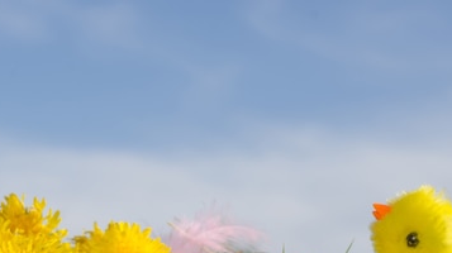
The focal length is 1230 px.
Looking at this photo, what's the depth of the pink feather at (x=210, y=237)?
=> Approximately 68.1cm
